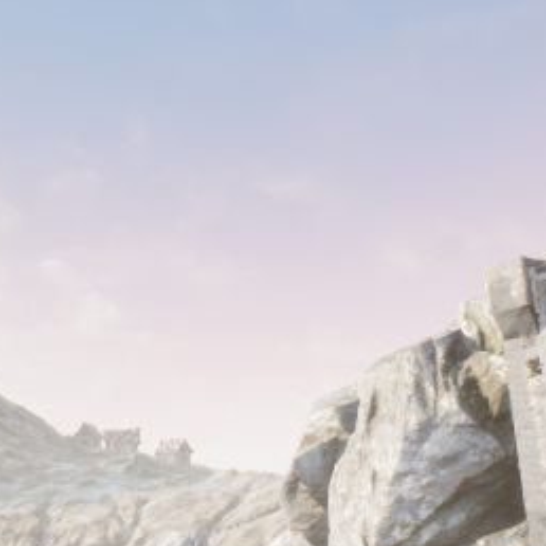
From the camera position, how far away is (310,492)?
38.7 m

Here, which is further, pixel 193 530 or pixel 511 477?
pixel 193 530

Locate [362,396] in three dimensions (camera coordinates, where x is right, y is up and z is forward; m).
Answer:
(4.73, -7.20, 38.87)

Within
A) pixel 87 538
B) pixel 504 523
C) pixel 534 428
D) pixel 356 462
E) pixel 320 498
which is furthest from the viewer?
pixel 87 538

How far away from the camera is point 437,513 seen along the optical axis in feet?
96.9

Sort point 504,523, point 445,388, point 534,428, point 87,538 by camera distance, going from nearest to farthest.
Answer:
point 534,428 < point 504,523 < point 445,388 < point 87,538

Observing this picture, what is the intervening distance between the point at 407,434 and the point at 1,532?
48317mm

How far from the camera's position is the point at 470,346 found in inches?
1327

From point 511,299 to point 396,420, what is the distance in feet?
26.5

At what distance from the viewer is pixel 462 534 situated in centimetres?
2915

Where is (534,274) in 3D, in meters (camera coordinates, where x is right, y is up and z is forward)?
(9.50, -0.30, 27.76)

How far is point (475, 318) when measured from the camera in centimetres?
3458

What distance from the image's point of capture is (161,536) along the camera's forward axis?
61984 mm

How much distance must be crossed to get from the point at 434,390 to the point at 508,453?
13.8ft

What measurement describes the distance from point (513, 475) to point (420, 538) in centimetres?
460

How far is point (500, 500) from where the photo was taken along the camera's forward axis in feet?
96.3

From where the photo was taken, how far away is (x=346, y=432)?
38225mm

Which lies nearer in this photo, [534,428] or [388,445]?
[534,428]

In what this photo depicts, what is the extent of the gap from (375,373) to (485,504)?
10149 millimetres

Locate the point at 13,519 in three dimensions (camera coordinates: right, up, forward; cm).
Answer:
(-2686, -2579, 6457)

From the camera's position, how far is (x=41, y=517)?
221 feet

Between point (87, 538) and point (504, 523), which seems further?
point (87, 538)

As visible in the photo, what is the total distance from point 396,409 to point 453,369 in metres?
3.13
